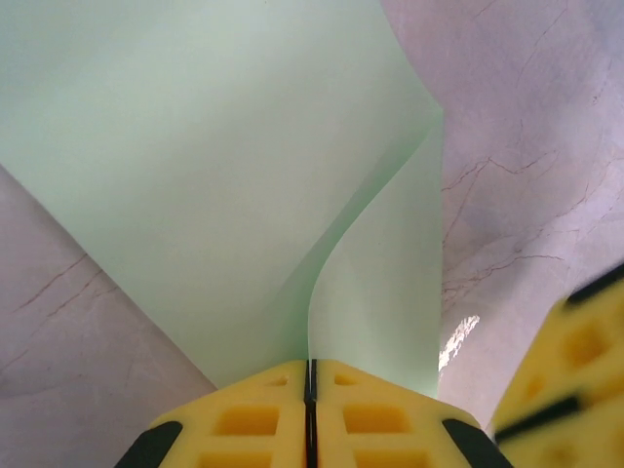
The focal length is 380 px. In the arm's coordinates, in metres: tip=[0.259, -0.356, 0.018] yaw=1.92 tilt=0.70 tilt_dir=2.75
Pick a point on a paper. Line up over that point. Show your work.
Paper: at (209, 141)
Where the gripper would land: (305, 377)
Gap right in the image ≈ -0.024 m
Gap up in the image ≈ 0.056 m
Image right, in the arm's axes = (cos(yaw), sin(yaw)) = (cos(1.92), sin(1.92)) = (-0.342, 0.940)
Image up, in the arm's axes = (-sin(yaw), cos(yaw)) = (-0.940, -0.342)
Move = gap right × image right + gap up × image up = -0.024 × (-0.342, 0.940) + 0.056 × (-0.940, -0.342) = (-0.044, -0.042) m
Target = tip + move = (0.259, -0.356) + (-0.044, -0.042) = (0.215, -0.398) m
Length of the move = √((-0.044)² + (-0.042)²) = 0.061 m
Lined up to begin with (within 0.02 m)? 0.061 ≥ 0.02, so no
